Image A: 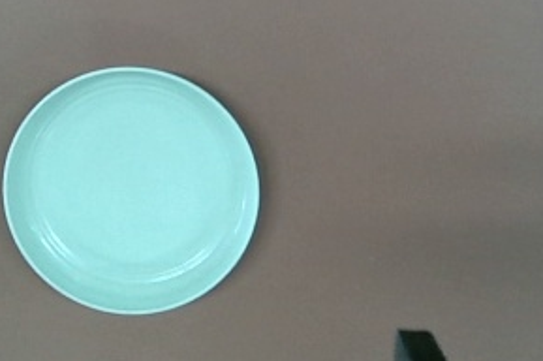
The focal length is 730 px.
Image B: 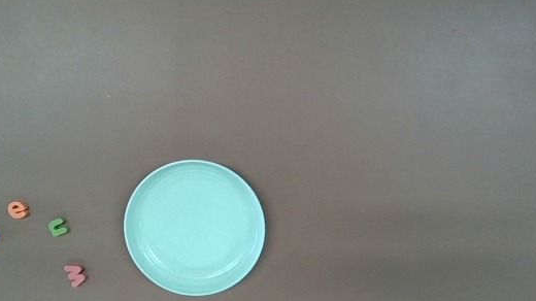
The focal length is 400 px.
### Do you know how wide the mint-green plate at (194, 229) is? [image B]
About 19.9 centimeters.

